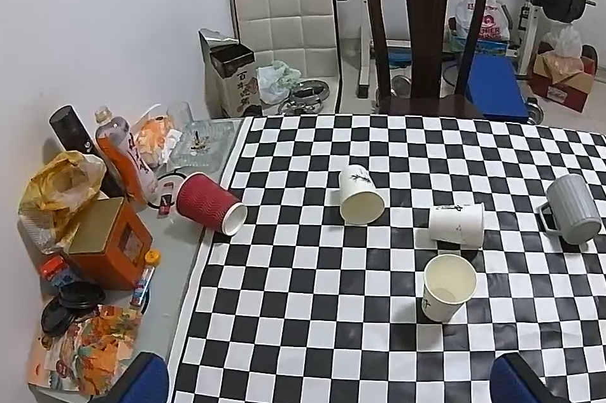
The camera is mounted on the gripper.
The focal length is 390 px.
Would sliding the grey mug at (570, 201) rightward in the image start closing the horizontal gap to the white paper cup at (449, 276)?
no

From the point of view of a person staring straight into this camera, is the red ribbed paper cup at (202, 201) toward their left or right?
right

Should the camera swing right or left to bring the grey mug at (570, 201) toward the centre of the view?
right

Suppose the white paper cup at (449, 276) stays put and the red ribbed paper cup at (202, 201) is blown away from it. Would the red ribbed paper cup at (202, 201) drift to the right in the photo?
no

